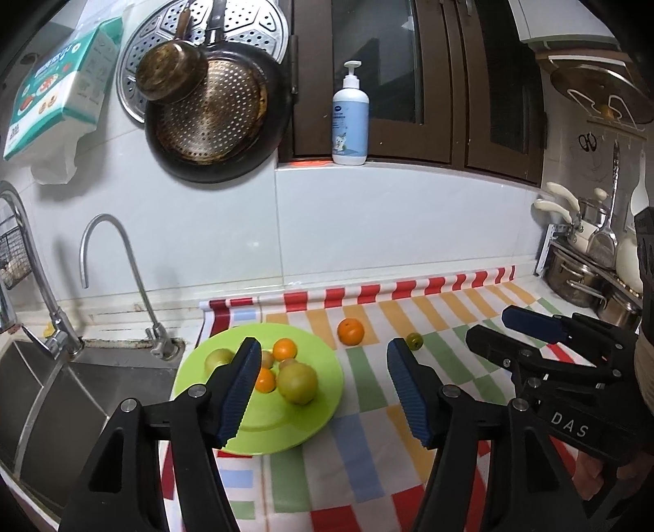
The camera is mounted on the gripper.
Query: Identify the one closer to the camera: the spot at (511,352) or the spot at (163,176). Answer in a sentence.
Result: The closer one is the spot at (511,352).
Query: Identify the one closer to the camera: the spot at (460,178) or the spot at (166,422). Answer in a sentence.
Result: The closer one is the spot at (166,422).
Query: Identify the one closer to the camera: the spot at (164,100) or the spot at (407,305). Answer in a sentence.
Result: The closer one is the spot at (164,100).
Query: depth from camera for the spot at (148,213)
Tell me briefly.
Result: 33.8 cm from the camera.
Query: Give me the direct distance from the spot at (164,100) to the spot at (166,422). Tell me briefly.
Result: Just about 35.8 cm.
